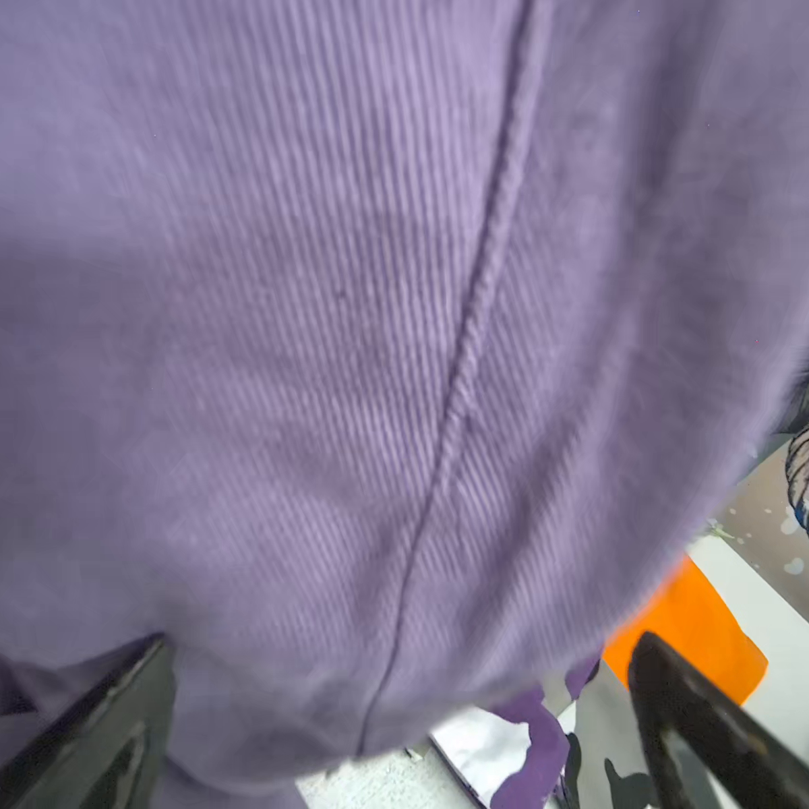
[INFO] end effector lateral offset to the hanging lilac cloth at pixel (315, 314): 11 mm to the left
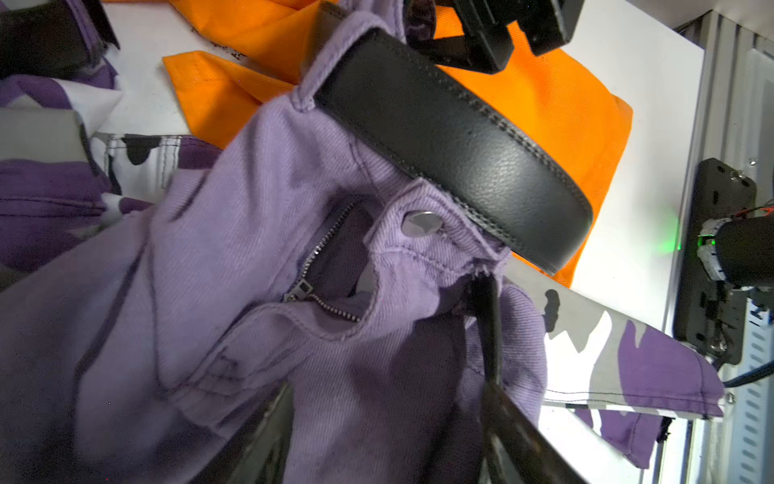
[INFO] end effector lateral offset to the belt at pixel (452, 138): 20 mm to the right
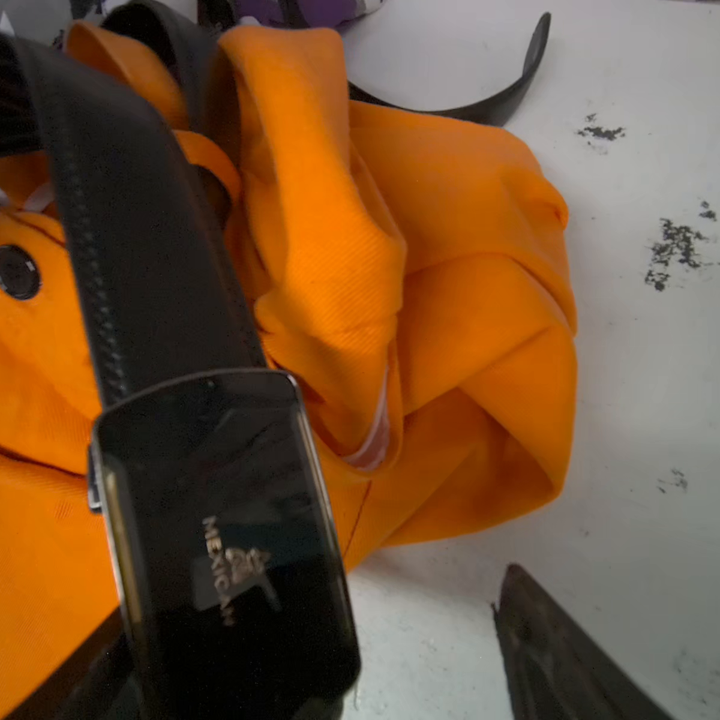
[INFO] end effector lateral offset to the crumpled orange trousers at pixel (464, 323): 44 mm to the right
